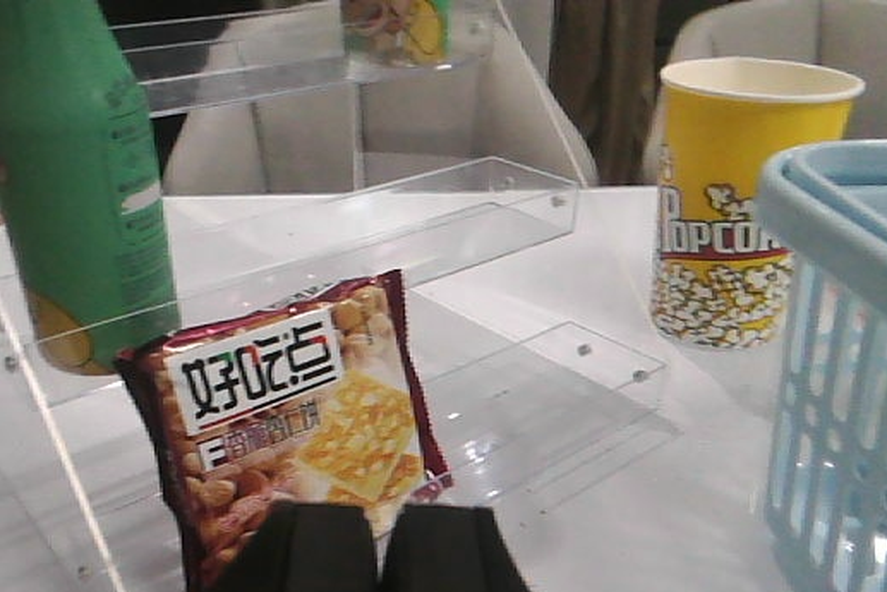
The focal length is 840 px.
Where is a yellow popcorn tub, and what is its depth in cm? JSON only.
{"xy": [738, 110], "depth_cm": 50.5}
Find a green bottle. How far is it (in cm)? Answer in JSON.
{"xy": [64, 112], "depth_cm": 31.9}
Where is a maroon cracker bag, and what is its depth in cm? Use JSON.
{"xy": [292, 402], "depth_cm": 37.2}
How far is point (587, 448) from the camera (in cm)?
49.8
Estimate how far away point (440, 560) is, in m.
0.10
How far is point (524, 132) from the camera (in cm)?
100.9
